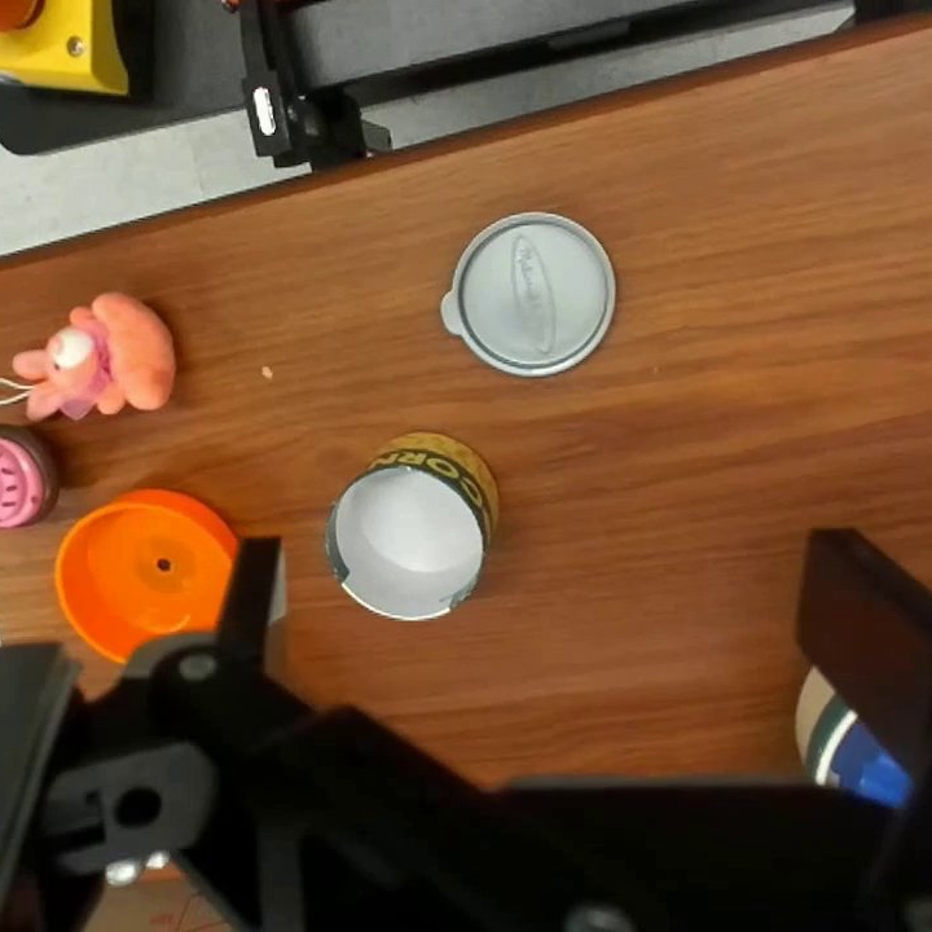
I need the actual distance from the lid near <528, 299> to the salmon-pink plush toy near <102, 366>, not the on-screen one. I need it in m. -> 0.187 m.
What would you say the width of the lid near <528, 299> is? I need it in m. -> 0.065 m.
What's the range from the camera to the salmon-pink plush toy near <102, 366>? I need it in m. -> 0.420 m.
